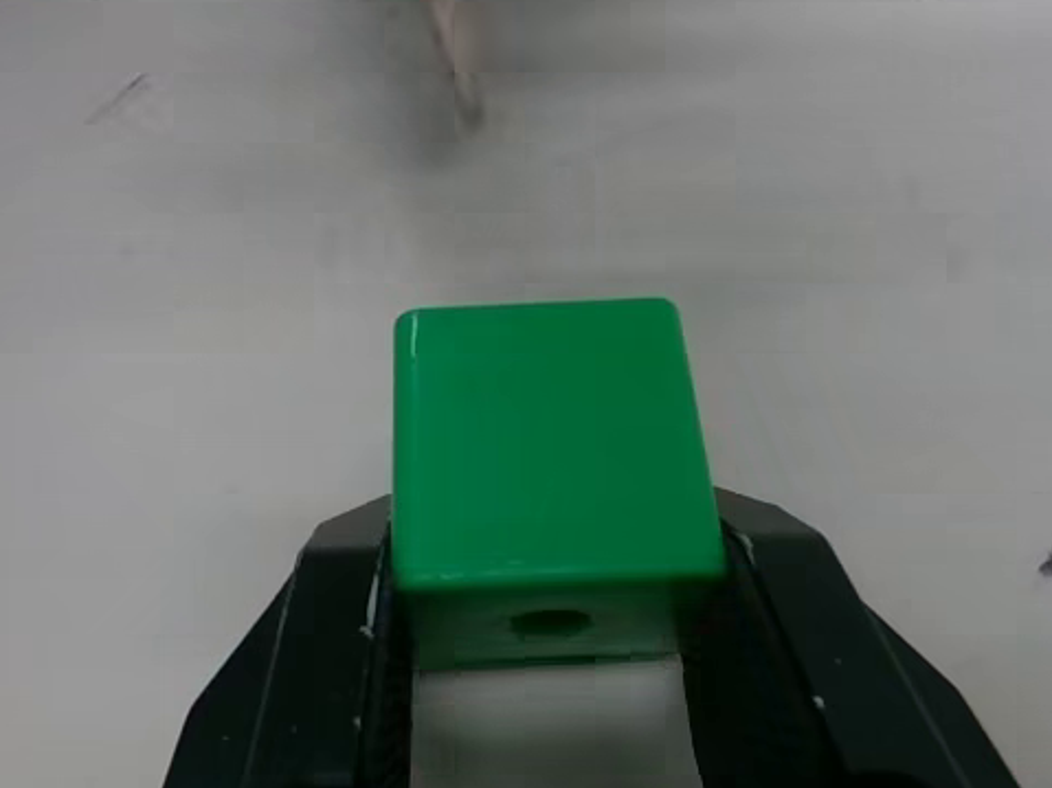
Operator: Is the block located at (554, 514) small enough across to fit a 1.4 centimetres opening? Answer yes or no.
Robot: No
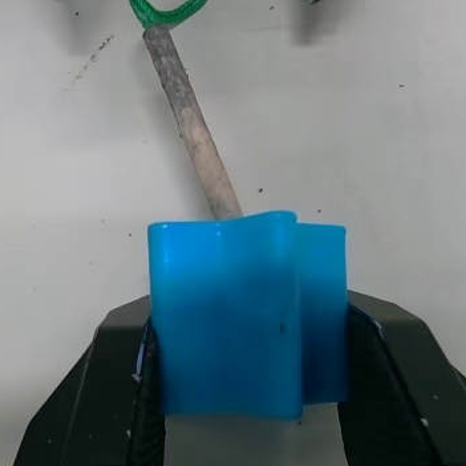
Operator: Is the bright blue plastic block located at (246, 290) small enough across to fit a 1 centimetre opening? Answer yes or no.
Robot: No
